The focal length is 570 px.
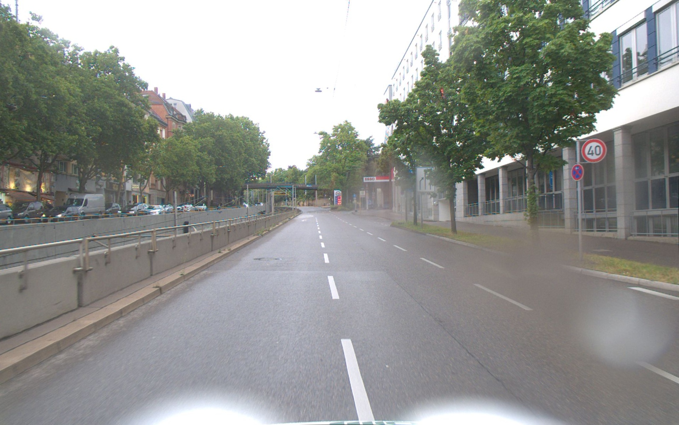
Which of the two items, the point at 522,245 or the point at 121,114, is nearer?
the point at 522,245

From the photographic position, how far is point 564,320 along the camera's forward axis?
26.1 ft

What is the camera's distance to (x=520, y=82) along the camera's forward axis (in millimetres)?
17269

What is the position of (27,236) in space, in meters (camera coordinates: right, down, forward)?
(-13.61, 1.14, 24.46)

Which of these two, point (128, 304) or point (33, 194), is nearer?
point (128, 304)

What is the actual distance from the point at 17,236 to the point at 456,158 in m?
20.8

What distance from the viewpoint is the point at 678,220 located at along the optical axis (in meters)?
23.6

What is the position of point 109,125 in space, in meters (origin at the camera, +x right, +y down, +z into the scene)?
(-24.81, -8.32, 60.03)

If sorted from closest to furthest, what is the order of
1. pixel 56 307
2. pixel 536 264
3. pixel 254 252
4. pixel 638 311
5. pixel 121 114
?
pixel 56 307, pixel 638 311, pixel 536 264, pixel 254 252, pixel 121 114

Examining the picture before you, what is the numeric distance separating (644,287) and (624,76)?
14.9 meters

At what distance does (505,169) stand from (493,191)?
480 inches

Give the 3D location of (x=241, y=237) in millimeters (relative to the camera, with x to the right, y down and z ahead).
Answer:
(-4446, 1148, 24426)

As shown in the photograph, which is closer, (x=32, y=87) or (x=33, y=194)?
(x=32, y=87)

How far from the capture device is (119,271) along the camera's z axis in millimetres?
9377

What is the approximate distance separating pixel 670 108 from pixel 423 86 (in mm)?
12026

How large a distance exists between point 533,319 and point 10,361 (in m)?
6.46

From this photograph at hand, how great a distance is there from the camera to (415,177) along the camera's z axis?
4089cm

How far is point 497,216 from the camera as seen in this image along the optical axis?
39571mm

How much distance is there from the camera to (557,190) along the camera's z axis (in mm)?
38663

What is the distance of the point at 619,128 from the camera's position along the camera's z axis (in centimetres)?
2360

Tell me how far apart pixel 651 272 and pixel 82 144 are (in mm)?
54493

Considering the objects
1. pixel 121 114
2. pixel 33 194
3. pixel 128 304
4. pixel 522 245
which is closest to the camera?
pixel 128 304

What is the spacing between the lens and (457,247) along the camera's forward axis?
74.9ft
